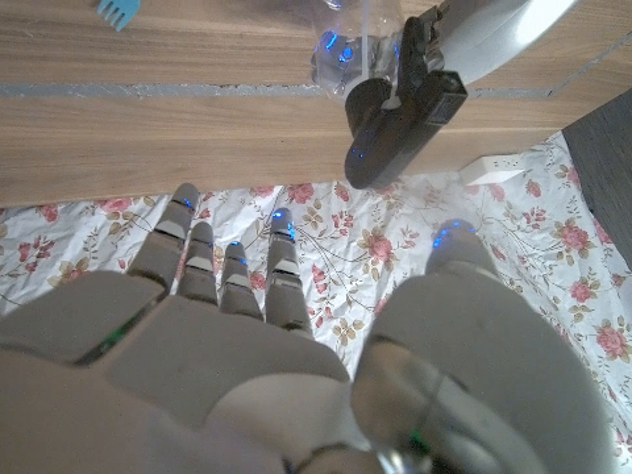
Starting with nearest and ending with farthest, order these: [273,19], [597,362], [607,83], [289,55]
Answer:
[273,19]
[289,55]
[607,83]
[597,362]

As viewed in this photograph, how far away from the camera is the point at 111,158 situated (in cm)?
41.2

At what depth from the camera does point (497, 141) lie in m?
0.740

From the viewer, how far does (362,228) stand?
26.01 inches

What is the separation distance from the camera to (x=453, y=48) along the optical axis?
0.208 metres

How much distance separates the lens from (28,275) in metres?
0.444

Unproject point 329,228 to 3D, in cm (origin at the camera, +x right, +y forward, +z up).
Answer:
(2.6, 63.9, 1.6)

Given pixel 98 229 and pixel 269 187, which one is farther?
pixel 269 187

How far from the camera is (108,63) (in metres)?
0.286

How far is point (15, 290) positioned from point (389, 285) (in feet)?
2.210

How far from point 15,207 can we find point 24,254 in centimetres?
7.7

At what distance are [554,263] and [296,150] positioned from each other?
2.421 ft

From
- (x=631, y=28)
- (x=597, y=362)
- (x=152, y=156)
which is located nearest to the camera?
(x=152, y=156)

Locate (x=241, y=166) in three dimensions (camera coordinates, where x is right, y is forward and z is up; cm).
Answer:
(-13.8, 53.2, 11.9)

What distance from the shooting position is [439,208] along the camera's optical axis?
0.757 metres

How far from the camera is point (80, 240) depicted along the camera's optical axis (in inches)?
19.06

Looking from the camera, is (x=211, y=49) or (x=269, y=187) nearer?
(x=211, y=49)

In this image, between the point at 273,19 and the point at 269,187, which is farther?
the point at 269,187

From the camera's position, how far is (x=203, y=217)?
56.7 cm

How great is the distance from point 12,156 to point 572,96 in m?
0.943

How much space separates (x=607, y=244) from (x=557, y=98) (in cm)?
48.6

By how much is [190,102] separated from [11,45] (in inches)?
6.46

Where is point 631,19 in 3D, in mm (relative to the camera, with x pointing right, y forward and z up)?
(431, 462, 277)
